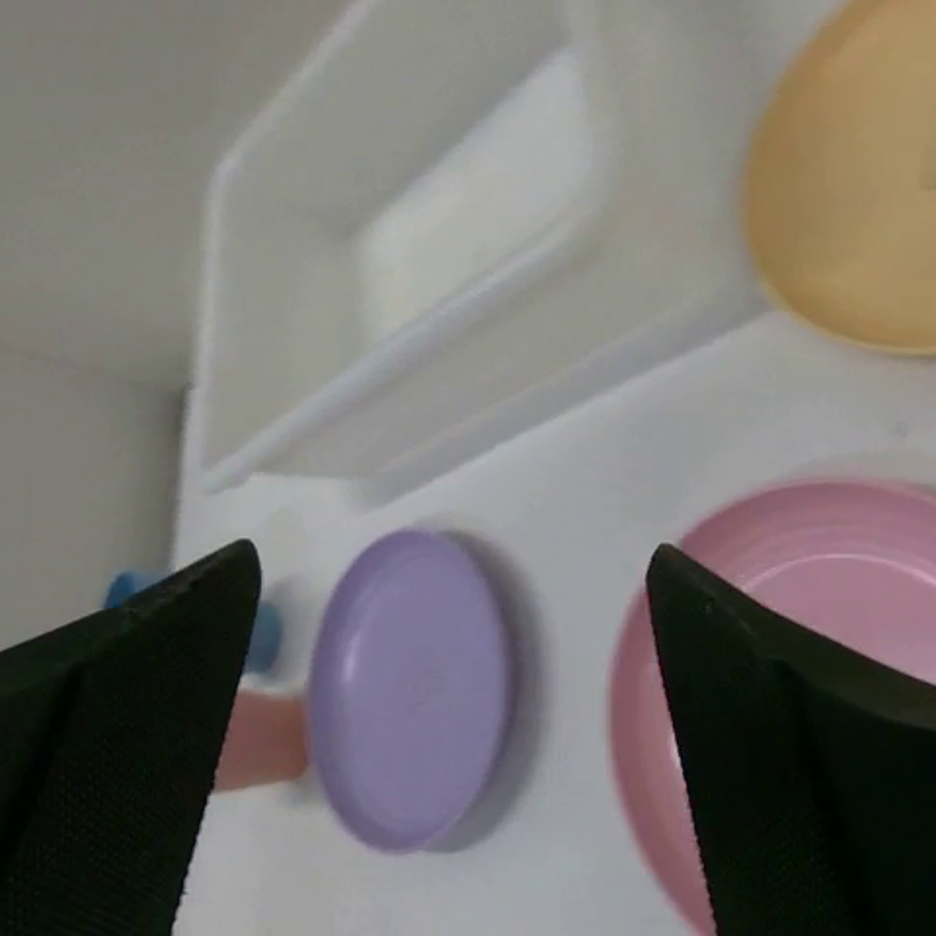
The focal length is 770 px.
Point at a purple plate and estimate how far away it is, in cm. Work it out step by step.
Pixel: (410, 681)
Edge pixels: (402, 851), (417, 530)
Apparent size = sqrt((417 - 402)**2 + (851 - 530)**2) = 321 px
Actual size ~ 20.2 cm
Depth = focal length * actual size / apparent size = 770 * 20.2 / 321 = 48.5 cm
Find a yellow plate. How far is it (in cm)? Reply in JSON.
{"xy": [917, 176], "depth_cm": 33.7}
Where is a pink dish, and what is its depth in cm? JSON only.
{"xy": [890, 570], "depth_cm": 30.8}
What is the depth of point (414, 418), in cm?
50.1
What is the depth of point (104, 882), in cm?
9.0
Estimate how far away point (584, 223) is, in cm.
31.6
